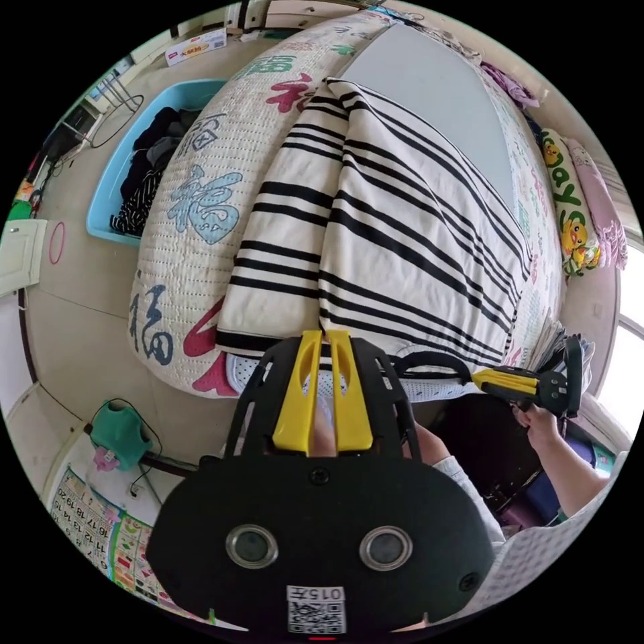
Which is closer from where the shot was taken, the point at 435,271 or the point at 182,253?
the point at 182,253

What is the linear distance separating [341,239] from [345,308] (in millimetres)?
69

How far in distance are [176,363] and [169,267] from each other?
0.105 m

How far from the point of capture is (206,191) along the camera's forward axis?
0.458ft

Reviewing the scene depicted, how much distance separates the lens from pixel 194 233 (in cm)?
14.9

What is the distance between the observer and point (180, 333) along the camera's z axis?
16.4cm

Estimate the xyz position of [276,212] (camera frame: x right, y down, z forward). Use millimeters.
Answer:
(-46, -111, 158)

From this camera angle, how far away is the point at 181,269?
154mm

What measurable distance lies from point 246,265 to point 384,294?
14.6 cm

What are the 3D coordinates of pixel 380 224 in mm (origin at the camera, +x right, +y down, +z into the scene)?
(59, -110, 176)

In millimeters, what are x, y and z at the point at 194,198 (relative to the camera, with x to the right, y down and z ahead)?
(-134, -134, 137)

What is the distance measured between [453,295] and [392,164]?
0.192m

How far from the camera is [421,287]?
0.212 m

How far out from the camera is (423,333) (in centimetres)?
23.2

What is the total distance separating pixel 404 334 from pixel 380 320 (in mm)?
42

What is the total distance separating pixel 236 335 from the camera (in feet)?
0.567

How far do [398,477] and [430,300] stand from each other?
0.227 meters

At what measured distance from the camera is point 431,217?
188mm

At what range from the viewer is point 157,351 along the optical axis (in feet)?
0.536

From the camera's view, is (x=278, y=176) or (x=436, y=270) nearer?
(x=278, y=176)

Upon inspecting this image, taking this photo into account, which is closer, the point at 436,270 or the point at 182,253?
the point at 182,253
